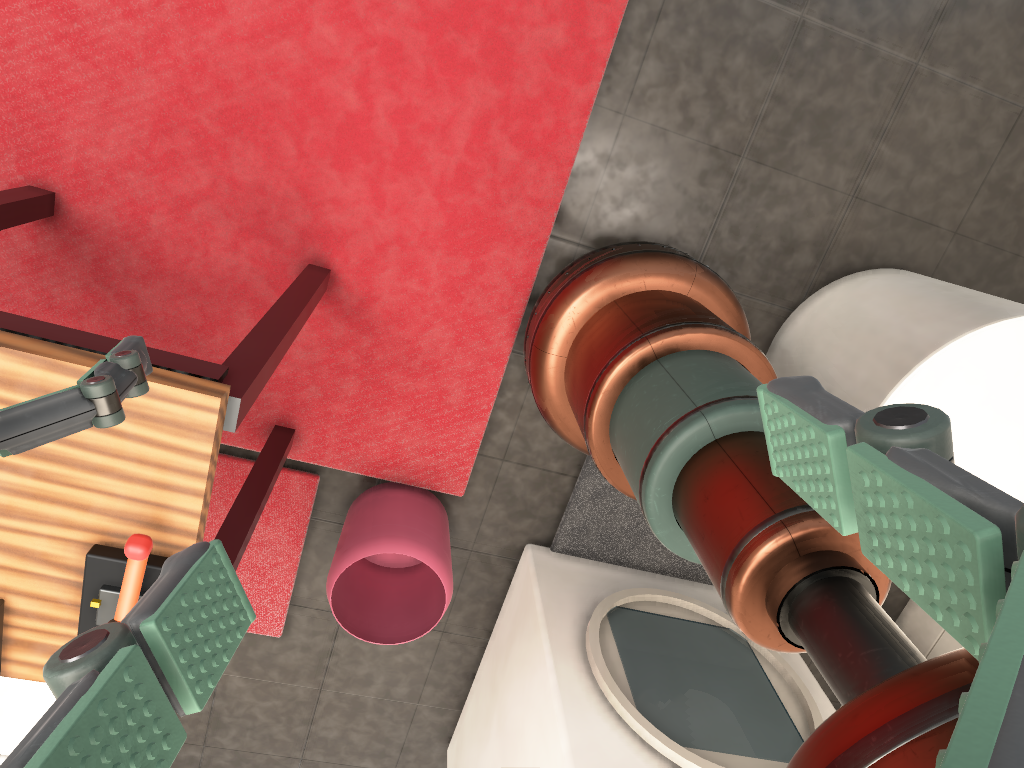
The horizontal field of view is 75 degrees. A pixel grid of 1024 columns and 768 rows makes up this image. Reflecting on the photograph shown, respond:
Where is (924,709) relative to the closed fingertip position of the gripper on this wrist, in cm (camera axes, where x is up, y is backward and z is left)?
(-20.4, -31.3, -30.2)

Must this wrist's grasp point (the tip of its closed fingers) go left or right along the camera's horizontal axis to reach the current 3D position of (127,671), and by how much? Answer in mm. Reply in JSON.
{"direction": "left", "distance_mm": 68}

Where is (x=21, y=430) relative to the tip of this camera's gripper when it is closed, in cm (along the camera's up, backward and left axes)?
(0.7, -16.6, 24.3)

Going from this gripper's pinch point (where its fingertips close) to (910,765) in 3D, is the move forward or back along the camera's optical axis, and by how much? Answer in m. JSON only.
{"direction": "forward", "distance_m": 0.290}

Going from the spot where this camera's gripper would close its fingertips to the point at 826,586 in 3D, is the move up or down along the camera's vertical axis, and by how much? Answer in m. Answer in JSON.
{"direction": "down", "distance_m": 0.201}

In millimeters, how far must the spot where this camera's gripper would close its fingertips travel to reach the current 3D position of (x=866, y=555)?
83

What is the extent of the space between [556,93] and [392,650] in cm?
159.5

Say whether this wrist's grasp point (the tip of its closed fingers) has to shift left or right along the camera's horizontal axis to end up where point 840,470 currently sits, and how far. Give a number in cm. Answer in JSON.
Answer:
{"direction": "right", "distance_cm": 6.9}

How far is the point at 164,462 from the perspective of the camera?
0.831 m

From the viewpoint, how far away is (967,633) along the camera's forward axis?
102mm

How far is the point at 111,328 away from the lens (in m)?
1.528

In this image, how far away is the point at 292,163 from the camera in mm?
1430

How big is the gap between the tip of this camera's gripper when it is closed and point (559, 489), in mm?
1693

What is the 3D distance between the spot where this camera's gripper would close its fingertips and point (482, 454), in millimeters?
1613

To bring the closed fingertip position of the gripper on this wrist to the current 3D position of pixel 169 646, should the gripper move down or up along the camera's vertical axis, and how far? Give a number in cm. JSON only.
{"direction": "down", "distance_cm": 2.4}

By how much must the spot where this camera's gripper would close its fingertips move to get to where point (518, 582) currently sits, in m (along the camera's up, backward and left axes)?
(-0.521, -1.687, -0.022)

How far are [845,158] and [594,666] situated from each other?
51.19 inches

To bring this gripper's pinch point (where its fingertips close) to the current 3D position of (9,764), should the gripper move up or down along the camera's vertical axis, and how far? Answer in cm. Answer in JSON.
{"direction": "down", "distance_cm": 3.1}

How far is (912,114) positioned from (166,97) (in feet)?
5.368

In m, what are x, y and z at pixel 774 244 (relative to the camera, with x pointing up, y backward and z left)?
(0.340, -1.627, -0.639)
